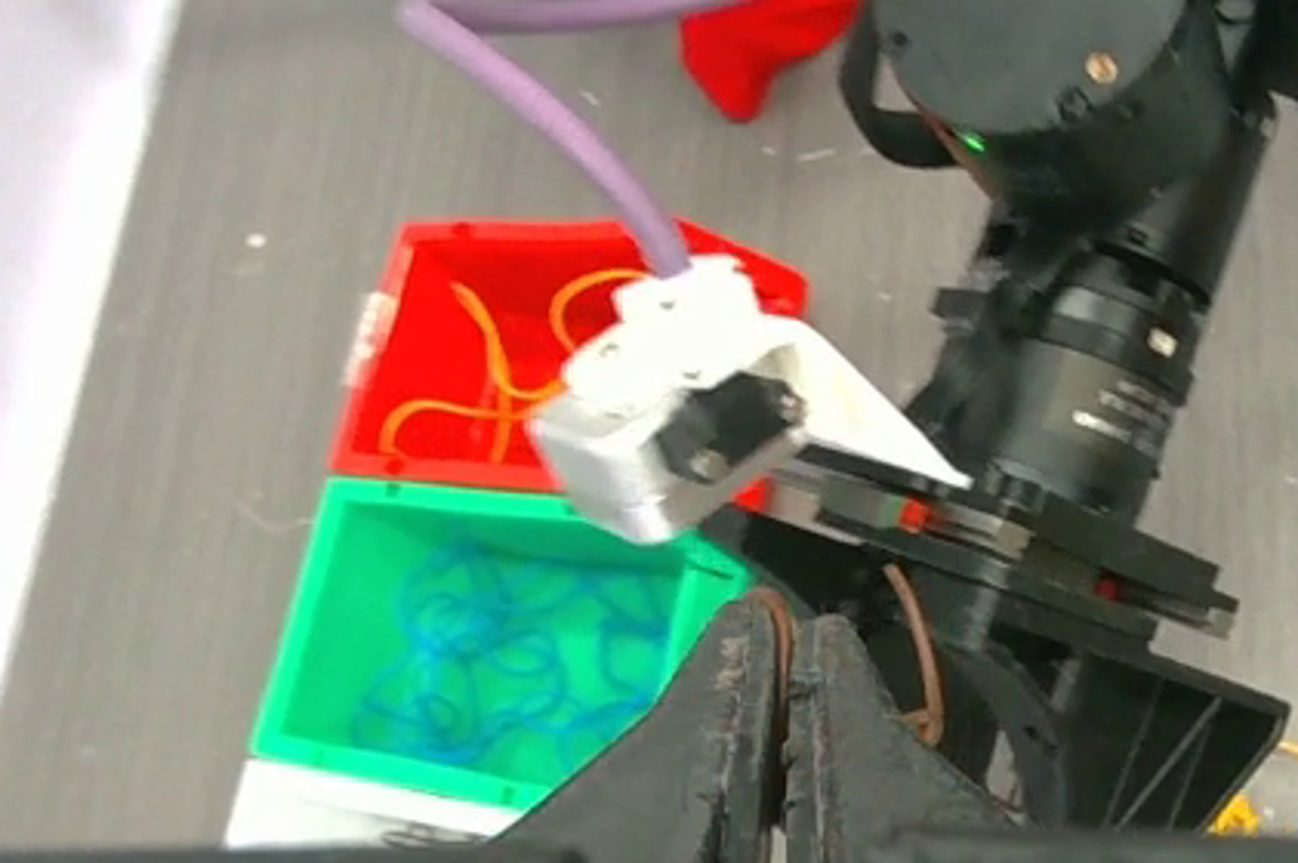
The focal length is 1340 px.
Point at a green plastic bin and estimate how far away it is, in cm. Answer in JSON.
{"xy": [491, 630], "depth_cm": 60.5}
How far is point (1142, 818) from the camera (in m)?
0.301
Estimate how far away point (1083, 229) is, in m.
0.272
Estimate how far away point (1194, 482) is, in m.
0.522
